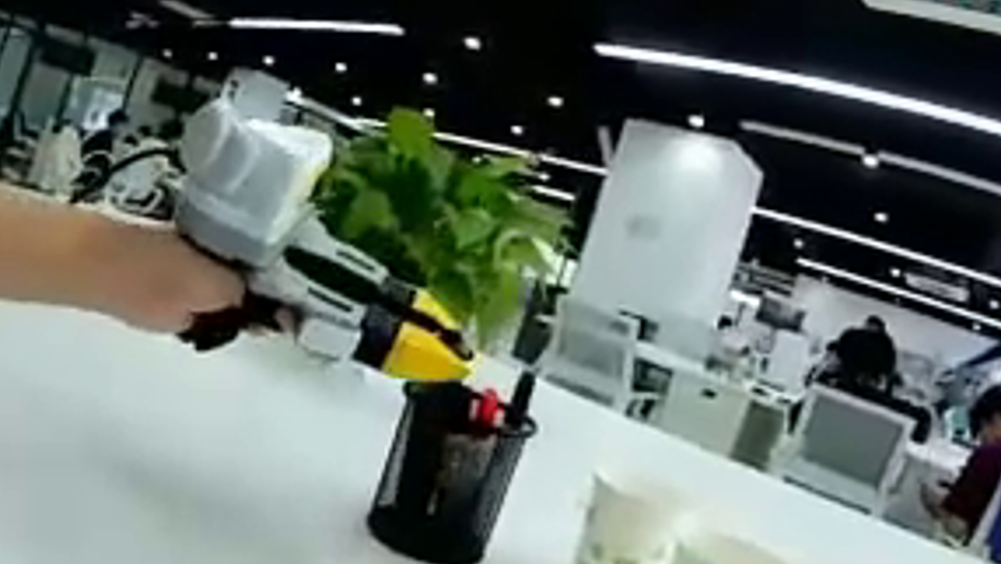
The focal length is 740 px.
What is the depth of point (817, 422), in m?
2.474
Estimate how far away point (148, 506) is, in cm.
37.9
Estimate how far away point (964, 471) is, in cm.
208.2
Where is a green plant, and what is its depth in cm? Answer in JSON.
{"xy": [453, 222], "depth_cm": 84.4}
